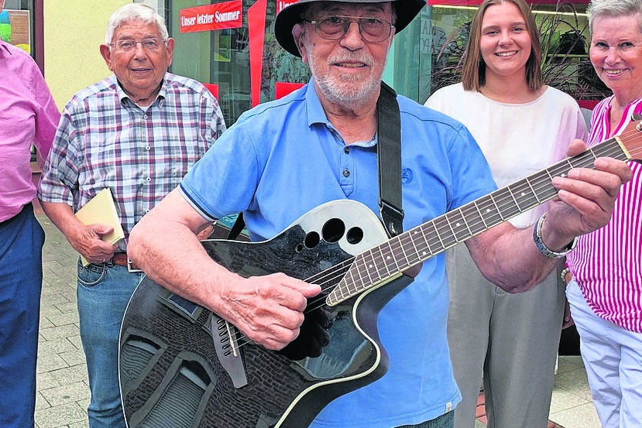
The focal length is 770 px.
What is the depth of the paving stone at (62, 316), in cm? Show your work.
Opposite edges: (41, 318), (78, 318)
Physical size ≈ 27.7 cm
Apparent size = 78 − 41 = 37 px
Distance from the camera = focal length × physical size ÷ apparent size = 770 × 27.7 ÷ 37 = 576.5 cm
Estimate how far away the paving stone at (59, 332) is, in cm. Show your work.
Opposite edges: (39, 333), (79, 334)
Physical size ≈ 28.4 cm
Apparent size = √((79 − 39)² + (334 − 333)²) = 40 px
Distance from the camera = focal length × physical size ÷ apparent size = 770 × 28.4 ÷ 40 = 546.7 cm
